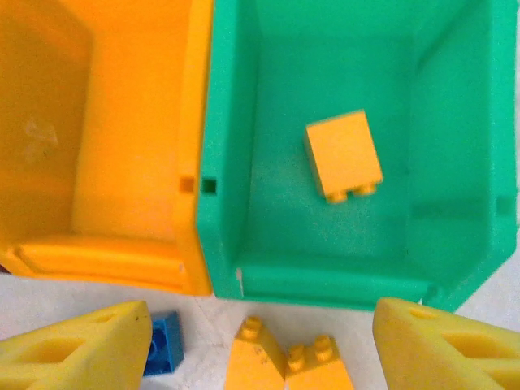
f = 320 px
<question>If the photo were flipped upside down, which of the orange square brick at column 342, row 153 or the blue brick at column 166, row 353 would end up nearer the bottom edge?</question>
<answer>the orange square brick</answer>
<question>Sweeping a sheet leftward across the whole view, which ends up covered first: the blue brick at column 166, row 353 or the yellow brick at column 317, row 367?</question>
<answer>the yellow brick</answer>
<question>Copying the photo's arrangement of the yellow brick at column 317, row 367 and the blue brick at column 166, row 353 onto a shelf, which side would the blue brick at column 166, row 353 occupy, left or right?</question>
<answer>left</answer>
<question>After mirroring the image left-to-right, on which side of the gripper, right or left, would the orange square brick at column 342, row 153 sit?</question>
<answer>left</answer>
